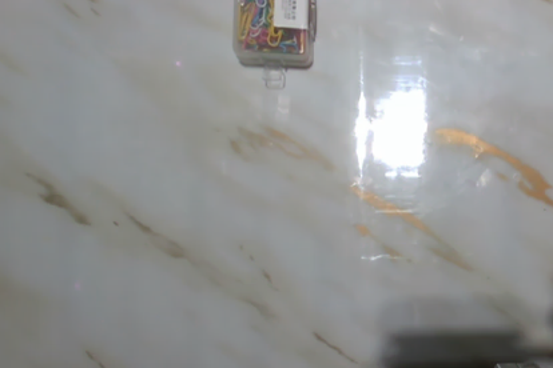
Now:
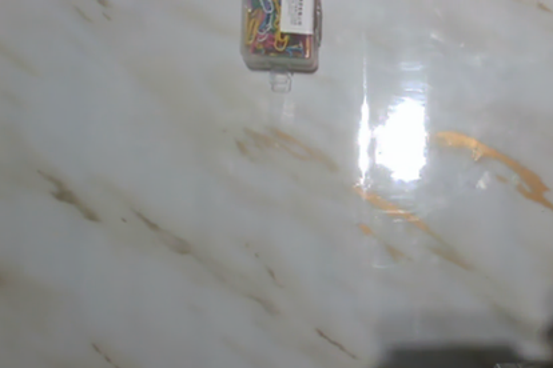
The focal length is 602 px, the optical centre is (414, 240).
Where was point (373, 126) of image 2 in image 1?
[370, 120]
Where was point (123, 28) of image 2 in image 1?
[111, 25]
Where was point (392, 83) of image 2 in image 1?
[388, 78]
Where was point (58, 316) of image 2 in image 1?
[49, 322]
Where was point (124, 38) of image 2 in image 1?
[112, 35]
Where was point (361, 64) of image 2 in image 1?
[357, 60]
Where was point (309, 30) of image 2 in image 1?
[303, 24]
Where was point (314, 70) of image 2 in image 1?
[309, 65]
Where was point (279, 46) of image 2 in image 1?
[273, 41]
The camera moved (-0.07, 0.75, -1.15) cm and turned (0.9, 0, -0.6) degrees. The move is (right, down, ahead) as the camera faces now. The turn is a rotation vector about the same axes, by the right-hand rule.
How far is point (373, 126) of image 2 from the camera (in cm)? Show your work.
In image 1: (370, 120)
Lens distortion: small
Corrected for the turn = (370, 120) rotated by (-0.9, 0, 0.6) degrees = (371, 129)
Shift in y = 129 - 126 = 3 px, too small to triangulate
Depth: about 44.7 cm
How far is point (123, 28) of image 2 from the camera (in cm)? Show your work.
In image 1: (111, 25)
Lens distortion: small
Corrected for the turn = (111, 25) rotated by (-0.9, 0, 0.6) degrees = (115, 32)
Shift in x = 115 - 123 = -8 px, too small to triangulate
Depth: about 44.0 cm
